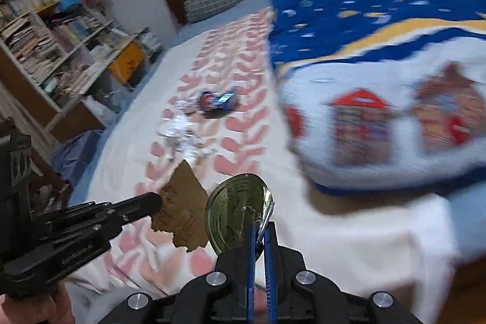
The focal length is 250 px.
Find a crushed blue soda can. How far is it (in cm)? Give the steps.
Position in the image: (211, 101)
Edges: (199, 101), (238, 99)
Size in pixels = sqrt((238 - 199)**2 + (101 - 99)**2) = 39 px
Real size ~ 9.6 cm
Depth = focal length * real size / size in pixels = 250 * 9.6 / 39 = 61.5 cm
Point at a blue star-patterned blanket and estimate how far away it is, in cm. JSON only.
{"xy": [416, 72], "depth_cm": 24.6}
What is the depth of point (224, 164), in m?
0.456
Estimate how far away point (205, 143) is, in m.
0.545
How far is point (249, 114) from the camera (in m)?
0.550
